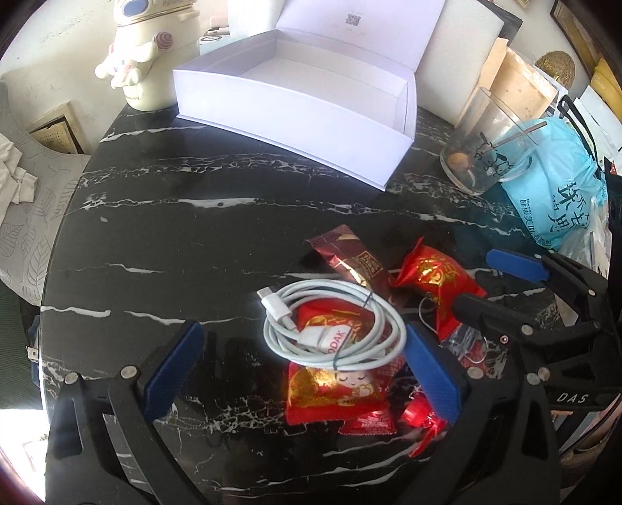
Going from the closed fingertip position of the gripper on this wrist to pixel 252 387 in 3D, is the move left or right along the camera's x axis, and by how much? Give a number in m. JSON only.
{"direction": "left", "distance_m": 0.028}

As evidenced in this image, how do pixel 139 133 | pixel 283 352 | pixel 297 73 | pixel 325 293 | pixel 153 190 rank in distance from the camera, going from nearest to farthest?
pixel 283 352
pixel 325 293
pixel 153 190
pixel 139 133
pixel 297 73

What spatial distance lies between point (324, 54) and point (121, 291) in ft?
1.265

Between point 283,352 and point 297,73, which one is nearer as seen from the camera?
point 283,352

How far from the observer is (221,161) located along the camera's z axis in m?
0.180

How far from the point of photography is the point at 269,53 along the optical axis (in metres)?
0.274

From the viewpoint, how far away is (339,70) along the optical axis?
0.287m

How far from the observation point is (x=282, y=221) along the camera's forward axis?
165mm

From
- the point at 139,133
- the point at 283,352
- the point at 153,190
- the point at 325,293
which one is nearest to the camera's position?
the point at 283,352

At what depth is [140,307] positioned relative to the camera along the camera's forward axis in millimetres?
122

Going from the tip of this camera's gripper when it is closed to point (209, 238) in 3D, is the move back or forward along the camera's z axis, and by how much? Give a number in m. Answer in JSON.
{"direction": "forward", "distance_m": 0.020}

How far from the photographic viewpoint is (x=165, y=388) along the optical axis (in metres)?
0.066

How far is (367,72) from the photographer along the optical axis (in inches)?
10.77

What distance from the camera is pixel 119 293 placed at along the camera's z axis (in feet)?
0.399

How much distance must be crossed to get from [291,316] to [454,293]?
0.339 feet

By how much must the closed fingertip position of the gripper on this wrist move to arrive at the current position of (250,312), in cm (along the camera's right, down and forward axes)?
(-3.1, 0.3, 0.4)

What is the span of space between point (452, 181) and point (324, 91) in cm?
19.2

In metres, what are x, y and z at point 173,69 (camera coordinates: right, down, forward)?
(-0.127, -0.177, 0.158)

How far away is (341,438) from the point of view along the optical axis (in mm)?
109

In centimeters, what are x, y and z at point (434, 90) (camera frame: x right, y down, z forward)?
(20.4, -24.9, 26.9)

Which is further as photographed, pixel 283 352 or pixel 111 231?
pixel 111 231

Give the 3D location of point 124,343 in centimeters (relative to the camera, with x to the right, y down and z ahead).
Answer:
(-11.1, 5.8, 10.9)

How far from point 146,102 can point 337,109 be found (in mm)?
203

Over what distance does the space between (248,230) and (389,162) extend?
0.388 feet

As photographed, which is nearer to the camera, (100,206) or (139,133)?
(100,206)

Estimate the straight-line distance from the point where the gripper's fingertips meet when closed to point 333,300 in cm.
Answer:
1.8

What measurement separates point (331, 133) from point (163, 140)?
0.515ft
